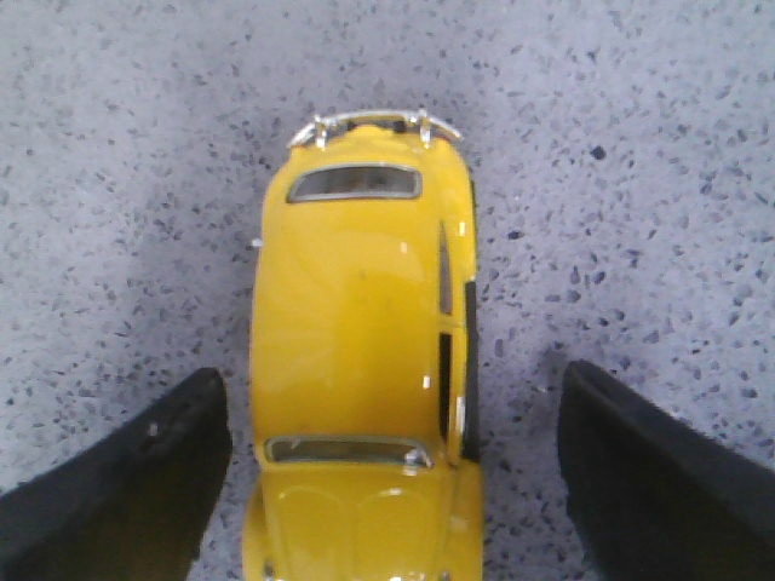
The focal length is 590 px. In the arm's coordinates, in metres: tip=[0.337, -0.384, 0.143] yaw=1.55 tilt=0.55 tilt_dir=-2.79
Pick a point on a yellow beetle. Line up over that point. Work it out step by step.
Yellow beetle: pixel (367, 495)
Going straight down, the gripper lands at: (386, 435)
Error right in the picture ≈ -0.001 m
Error up in the picture ≈ -0.008 m
Picture right, in the arm's axes = (cos(yaw), sin(yaw)) = (cos(1.55), sin(1.55)) = (0.021, 1.000)
Picture up, in the arm's axes = (-sin(yaw), cos(yaw)) = (-1.000, 0.021)
Move = error right · picture right + error up · picture up = -0.001 · (0.021, 1.000) + (-0.008) · (-1.000, 0.021) = (0.008, -0.001) m
Goal = tip + move = (0.337, -0.384) + (0.008, -0.001) = (0.345, -0.385) m
Length of the move = √(0.008² + (-0.001)²) = 0.008 m
Lined up to begin with (within 0.02 m)? 0.008 < 0.02, so yes
